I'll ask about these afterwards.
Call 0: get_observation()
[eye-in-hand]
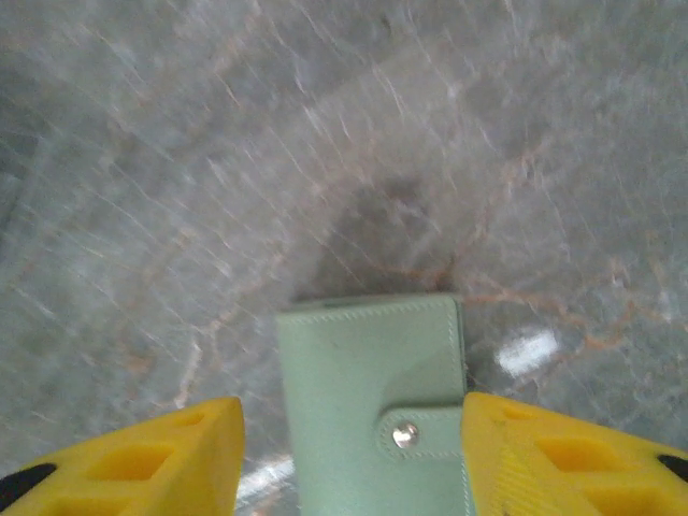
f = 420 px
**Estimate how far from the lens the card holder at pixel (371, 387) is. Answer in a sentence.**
Relative to the camera, the card holder at pixel (371, 387) sits at a depth of 16.4 centimeters.

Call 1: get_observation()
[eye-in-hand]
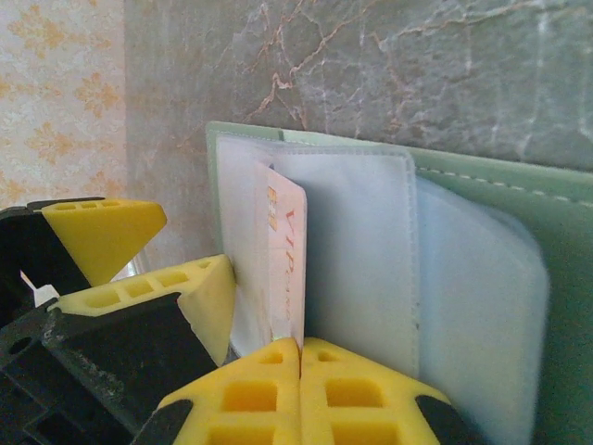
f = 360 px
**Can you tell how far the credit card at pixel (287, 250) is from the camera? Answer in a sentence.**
Measured from the camera, the credit card at pixel (287, 250) is 9.9 centimeters away.

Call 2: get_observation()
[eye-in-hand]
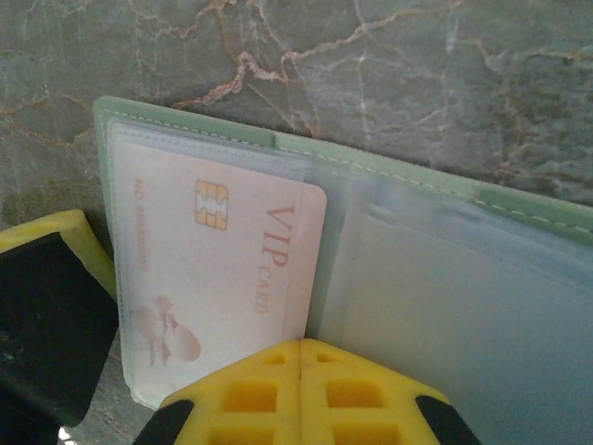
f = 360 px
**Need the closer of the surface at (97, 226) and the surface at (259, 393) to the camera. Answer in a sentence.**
Comparing the surface at (97, 226) and the surface at (259, 393), the smaller distance from the camera belongs to the surface at (259, 393).

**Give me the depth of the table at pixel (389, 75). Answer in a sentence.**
The table at pixel (389, 75) appears at a camera distance of 7.0 centimeters.

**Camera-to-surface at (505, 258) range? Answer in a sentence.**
Measured from the camera, the surface at (505, 258) is 6.8 centimeters away.

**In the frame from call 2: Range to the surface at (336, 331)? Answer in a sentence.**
The distance between the lens and the surface at (336, 331) is 9.3 centimeters.

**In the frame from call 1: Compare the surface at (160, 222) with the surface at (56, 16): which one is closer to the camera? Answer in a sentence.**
In the comparison between the surface at (160, 222) and the surface at (56, 16), the closer to the camera is the surface at (160, 222).

